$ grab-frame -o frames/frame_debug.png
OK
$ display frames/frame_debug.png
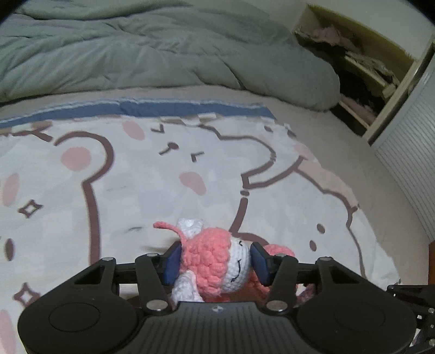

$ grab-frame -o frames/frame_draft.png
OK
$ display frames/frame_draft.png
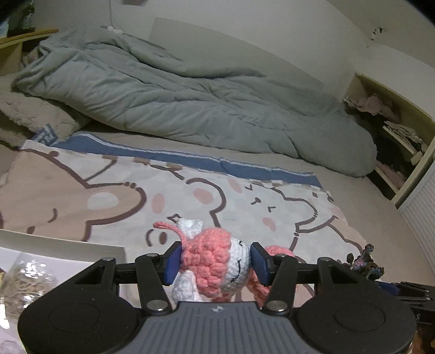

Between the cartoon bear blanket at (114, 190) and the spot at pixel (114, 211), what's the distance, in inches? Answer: 2.1
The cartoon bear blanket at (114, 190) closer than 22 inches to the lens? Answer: Yes.
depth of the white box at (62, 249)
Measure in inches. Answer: 9.1
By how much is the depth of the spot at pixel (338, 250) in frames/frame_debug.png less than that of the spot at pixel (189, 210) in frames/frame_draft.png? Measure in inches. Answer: 4.9
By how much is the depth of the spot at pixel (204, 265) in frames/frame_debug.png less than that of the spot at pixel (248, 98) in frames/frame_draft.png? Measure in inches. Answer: 26.9
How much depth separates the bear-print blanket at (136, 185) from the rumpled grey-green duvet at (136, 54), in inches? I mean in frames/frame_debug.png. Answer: 5.7
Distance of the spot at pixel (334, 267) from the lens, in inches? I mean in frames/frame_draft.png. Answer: 3.3
